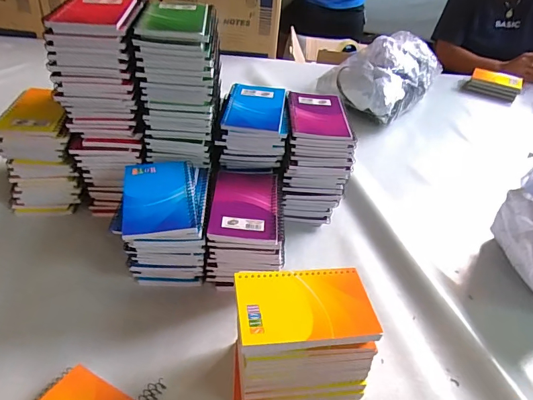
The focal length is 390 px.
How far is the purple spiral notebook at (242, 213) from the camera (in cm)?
50.1
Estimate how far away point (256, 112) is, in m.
0.569
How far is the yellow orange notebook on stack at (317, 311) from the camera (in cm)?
37.8
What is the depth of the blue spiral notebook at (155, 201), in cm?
47.8
